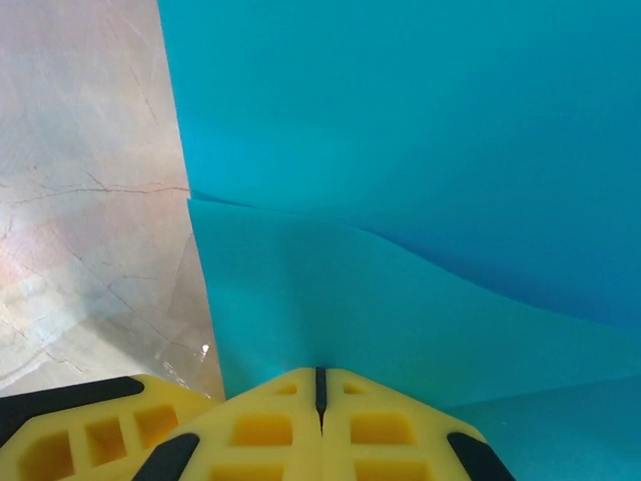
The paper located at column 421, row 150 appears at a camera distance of 2.4 inches.
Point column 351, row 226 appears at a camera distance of 2.9 inches.
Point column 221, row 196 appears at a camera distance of 3.4 inches.
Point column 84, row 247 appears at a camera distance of 5.1 inches.
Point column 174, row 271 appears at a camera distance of 4.3 inches.
